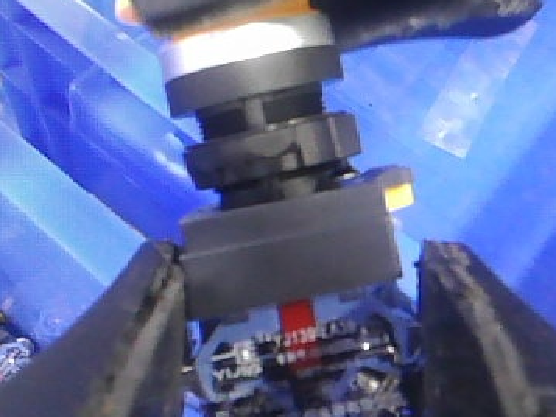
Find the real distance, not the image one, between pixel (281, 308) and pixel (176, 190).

Approximately 5.2 inches.

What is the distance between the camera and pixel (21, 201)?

That's 8.1 inches.

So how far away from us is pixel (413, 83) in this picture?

18.1 inches from the camera.

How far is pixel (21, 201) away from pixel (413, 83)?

About 12.0 inches.

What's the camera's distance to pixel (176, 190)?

Roughly 9.5 inches.

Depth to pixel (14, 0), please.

Approximately 10.1 inches.

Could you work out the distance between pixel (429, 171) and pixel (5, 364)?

Roughly 9.3 inches in a straight line.

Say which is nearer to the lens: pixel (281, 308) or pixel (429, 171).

Pixel (281, 308), it seems.

